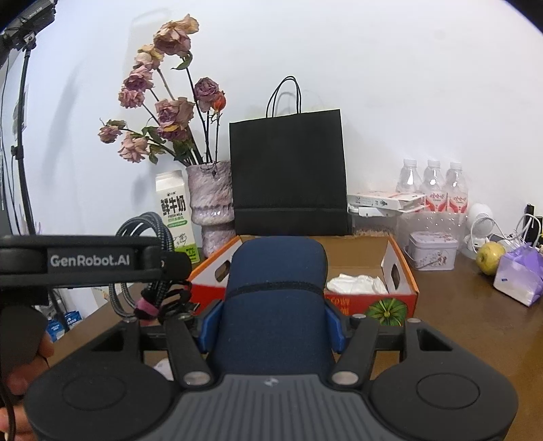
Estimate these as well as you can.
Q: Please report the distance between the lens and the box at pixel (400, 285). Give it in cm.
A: 33.6 cm
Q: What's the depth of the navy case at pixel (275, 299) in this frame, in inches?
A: 4.4 in
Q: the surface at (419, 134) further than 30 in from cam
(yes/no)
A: No
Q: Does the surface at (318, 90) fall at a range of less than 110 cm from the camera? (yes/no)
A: Yes
